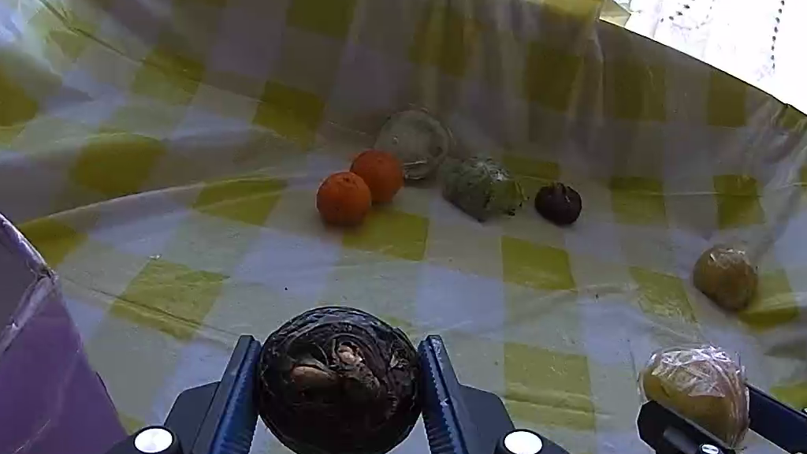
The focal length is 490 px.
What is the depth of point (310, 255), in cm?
32.0
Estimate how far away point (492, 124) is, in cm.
42.7
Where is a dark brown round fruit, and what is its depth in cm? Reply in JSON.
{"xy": [338, 375], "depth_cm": 10.0}
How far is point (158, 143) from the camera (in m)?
0.35
